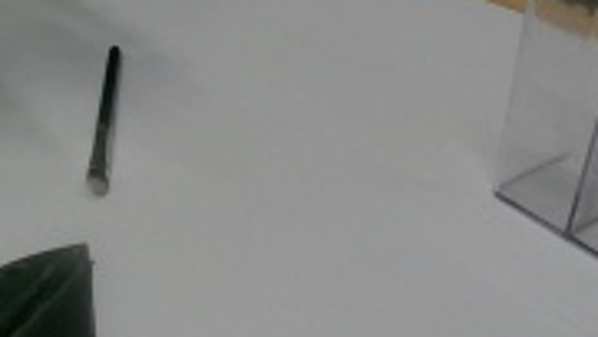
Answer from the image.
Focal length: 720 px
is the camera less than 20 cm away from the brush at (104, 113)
no

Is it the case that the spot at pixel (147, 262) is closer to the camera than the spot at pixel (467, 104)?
yes

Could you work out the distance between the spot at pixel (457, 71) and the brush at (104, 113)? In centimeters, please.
20.3

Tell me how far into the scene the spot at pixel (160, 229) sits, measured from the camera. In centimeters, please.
30.0

